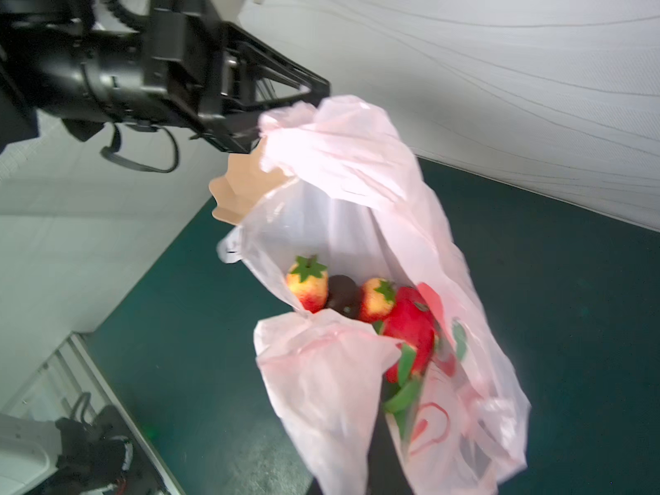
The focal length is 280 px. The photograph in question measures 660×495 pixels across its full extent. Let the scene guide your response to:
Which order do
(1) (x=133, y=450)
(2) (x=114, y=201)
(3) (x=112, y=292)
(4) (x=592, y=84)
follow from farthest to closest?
(3) (x=112, y=292) > (2) (x=114, y=201) > (1) (x=133, y=450) > (4) (x=592, y=84)

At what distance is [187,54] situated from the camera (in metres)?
0.188

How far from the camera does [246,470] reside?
0.457m

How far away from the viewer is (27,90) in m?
0.198

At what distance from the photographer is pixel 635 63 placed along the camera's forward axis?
29.3cm

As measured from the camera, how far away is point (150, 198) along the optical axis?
0.713 meters

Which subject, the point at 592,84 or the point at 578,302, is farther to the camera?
the point at 578,302

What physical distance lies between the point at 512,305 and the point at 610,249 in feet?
0.620

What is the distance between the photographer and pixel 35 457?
1.177 feet

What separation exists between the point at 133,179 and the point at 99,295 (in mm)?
277

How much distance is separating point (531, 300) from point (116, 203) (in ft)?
2.825

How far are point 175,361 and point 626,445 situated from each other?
735 millimetres

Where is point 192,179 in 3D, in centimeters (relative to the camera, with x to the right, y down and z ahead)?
(-36.0, -17.0, 76.8)

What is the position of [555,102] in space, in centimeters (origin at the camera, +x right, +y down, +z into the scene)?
(33.1, -20.0, 37.8)

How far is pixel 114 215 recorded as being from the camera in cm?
67.4

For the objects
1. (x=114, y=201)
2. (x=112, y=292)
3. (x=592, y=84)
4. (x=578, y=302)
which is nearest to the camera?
(x=592, y=84)

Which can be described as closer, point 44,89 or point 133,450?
point 44,89

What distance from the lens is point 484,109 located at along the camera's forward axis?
18.13 inches

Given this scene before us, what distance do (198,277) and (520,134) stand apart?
0.715 meters

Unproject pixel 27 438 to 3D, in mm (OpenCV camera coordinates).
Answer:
(-351, 209, 359)

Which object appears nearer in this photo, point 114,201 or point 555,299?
point 555,299

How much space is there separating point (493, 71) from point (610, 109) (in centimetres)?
16.2

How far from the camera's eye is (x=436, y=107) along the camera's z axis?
52.1cm
